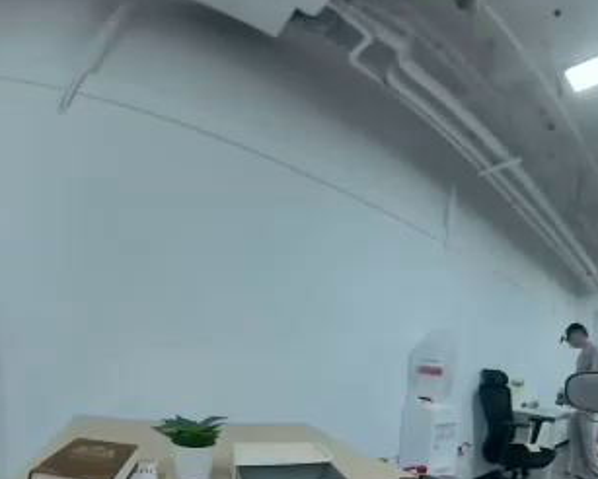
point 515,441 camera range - 65.0 inches
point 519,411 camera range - 70.8 inches
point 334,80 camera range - 86.4 inches
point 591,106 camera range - 77.7 inches
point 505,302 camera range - 94.5 inches
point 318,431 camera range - 45.7 inches
